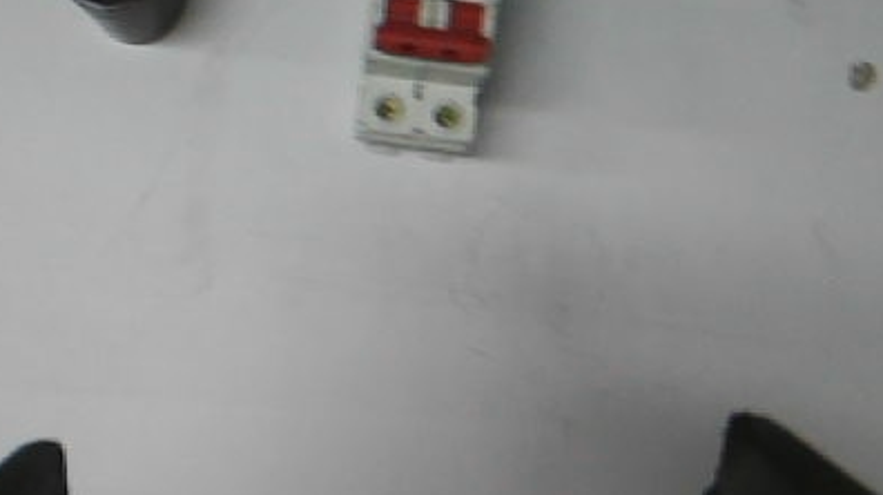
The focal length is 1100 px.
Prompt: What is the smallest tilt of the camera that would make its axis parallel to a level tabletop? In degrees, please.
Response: 84 deg

